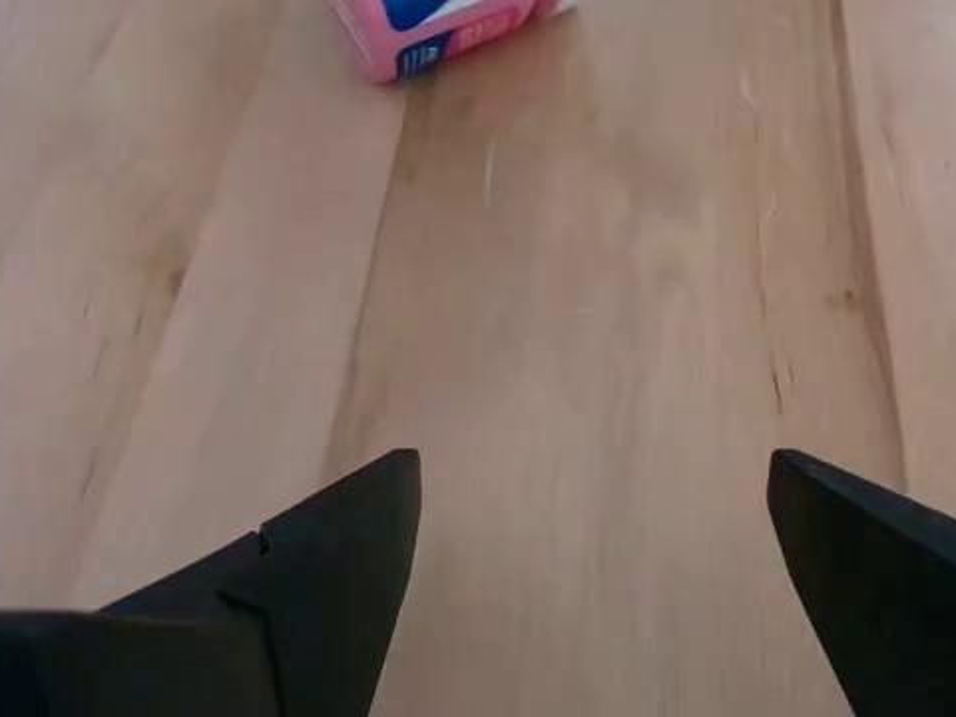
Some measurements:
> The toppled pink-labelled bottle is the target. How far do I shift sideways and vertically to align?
Translate 1.8 inches to the left and 3.1 inches up.
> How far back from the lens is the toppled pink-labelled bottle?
Close to 6.9 inches.
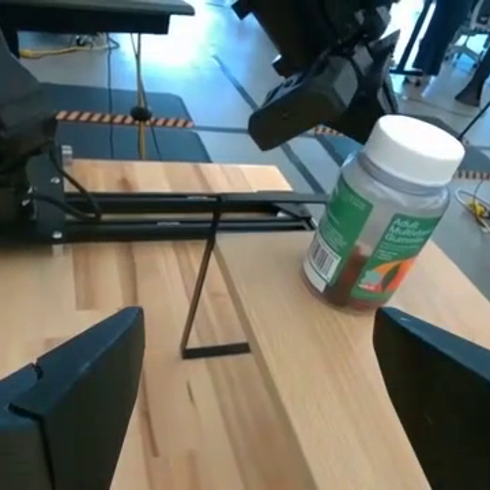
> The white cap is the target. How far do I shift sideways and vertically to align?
Translate 3.4 inches to the right and 0.9 inches up.
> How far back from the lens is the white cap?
Close to 8.9 inches.
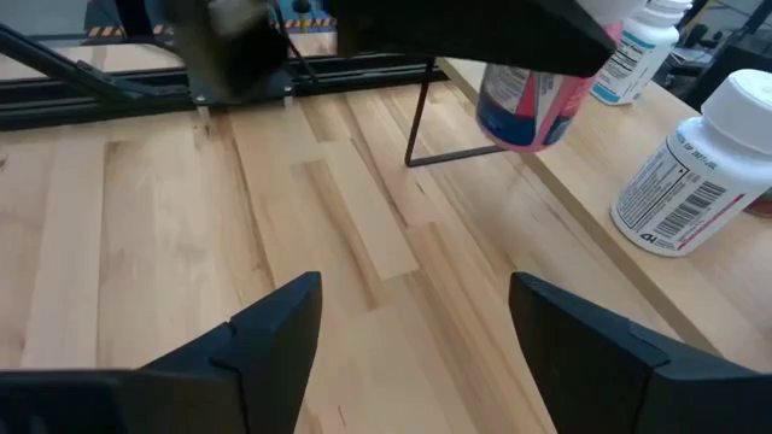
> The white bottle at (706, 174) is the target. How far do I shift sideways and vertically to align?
Translate 5.7 inches to the right and 0.4 inches up.
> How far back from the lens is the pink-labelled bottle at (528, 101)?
Close to 5.2 inches.
